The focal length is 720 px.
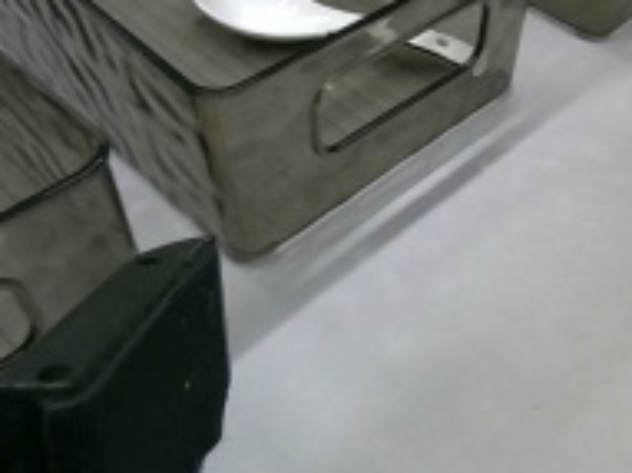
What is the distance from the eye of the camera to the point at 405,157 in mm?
281

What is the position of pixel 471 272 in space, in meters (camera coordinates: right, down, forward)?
(0.055, 0.013, 0.249)

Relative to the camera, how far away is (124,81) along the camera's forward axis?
24.1cm

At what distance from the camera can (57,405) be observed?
0.066m

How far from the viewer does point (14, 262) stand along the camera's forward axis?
0.183 m

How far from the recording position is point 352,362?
0.229 metres

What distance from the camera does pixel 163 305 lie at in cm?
8.2

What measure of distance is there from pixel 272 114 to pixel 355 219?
0.067m

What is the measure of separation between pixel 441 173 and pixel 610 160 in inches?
2.81

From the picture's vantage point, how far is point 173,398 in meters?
0.083

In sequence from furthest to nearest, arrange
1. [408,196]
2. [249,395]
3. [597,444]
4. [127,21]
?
[127,21], [408,196], [249,395], [597,444]

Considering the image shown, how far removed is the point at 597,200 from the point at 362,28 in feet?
0.390

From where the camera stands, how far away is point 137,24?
1.144 ft

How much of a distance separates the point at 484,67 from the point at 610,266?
9.4cm

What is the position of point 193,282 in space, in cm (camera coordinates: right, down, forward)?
(-1.4, 0.5, 8.9)

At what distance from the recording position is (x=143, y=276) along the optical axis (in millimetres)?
88

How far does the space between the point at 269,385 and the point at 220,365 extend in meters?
0.134

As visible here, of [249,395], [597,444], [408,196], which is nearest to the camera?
[597,444]

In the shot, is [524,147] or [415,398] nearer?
[415,398]

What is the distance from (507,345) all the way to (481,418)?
1.09 inches

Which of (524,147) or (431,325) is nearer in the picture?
(431,325)

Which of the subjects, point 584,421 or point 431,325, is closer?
point 584,421

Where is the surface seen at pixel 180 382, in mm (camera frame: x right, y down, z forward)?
(-15, 16, 85)
